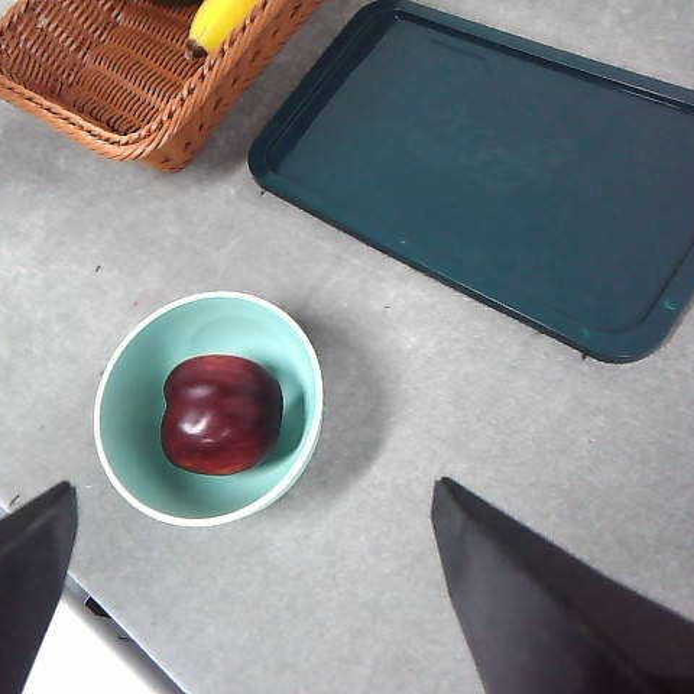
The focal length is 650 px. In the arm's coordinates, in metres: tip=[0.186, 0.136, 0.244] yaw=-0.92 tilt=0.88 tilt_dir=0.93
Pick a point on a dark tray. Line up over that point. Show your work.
Dark tray: at (529, 172)
Where the gripper would land: (401, 605)
Gap right in the image ~ 0.094 m
Gap up in the image ~ 0.228 m
Image right, in the arm's axes = (cos(yaw), sin(yaw)) = (cos(-0.92), sin(-0.92)) = (0.606, -0.796)
Image up, in the arm's axes = (-sin(yaw), cos(yaw)) = (0.796, 0.606)
Move = gap right * image right + gap up * image up = 0.094 * (0.606, -0.796) + 0.228 * (0.796, 0.606) = (0.238, 0.063) m
Target = tip + move = (0.186, 0.136) + (0.238, 0.063) = (0.424, 0.199) m
Length of the move = sqrt(0.238**2 + 0.063**2) = 0.246 m
Already lined up (within 0.02 m)? 0.246 >= 0.02, so no
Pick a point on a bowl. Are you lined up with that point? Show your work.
Bowl: at (216, 321)
Where the gripper would land: (401, 605)
Gap right in the image ~ -0.084 m
Gap up in the image ~ 0.146 m
Image right, in the arm's axes = (cos(yaw), sin(yaw)) = (cos(-0.92), sin(-0.92)) = (0.606, -0.796)
Image up, in the arm's axes = (-sin(yaw), cos(yaw)) = (0.796, 0.606)
Move = gap right * image right + gap up * image up = -0.084 * (0.606, -0.796) + 0.146 * (0.796, 0.606) = (0.065, 0.155) m
Target = tip + move = (0.186, 0.136) + (0.065, 0.155) = (0.251, 0.291) m
Length of the move = sqrt(0.065**2 + 0.155**2) = 0.168 m
Lined up (within 0.02 m)? 0.168 >= 0.02, so no
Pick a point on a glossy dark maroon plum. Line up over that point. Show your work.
Glossy dark maroon plum: at (221, 420)
Where the gripper would land: (401, 605)
Gap right in the image ~ -0.072 m
Gap up in the image ~ 0.080 m
Image right, in the arm's axes = (cos(yaw), sin(yaw)) = (cos(-0.92), sin(-0.92)) = (0.606, -0.796)
Image up, in the arm's axes = (-sin(yaw), cos(yaw)) = (0.796, 0.606)
Move = gap right * image right + gap up * image up = -0.072 * (0.606, -0.796) + 0.080 * (0.796, 0.606) = (0.020, 0.106) m
Target = tip + move = (0.186, 0.136) + (0.020, 0.106) = (0.206, 0.242) m
Length of the move = sqrt(0.020**2 + 0.106**2) = 0.108 m
Already lined up (within 0.02 m)? 0.108 >= 0.02, so no
